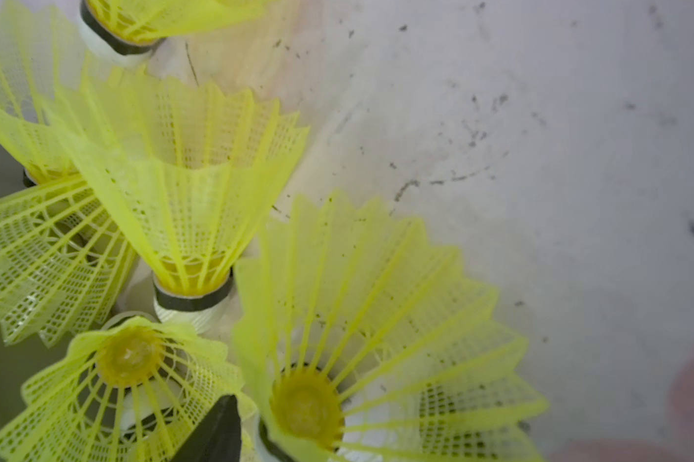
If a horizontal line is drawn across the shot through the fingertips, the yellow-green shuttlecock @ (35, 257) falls above it.
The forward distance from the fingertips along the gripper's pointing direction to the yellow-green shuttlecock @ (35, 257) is 3 centimetres.
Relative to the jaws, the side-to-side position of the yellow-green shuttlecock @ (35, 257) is 10 centimetres left.
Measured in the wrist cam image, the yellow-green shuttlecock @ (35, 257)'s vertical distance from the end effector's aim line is 3 centimetres up.
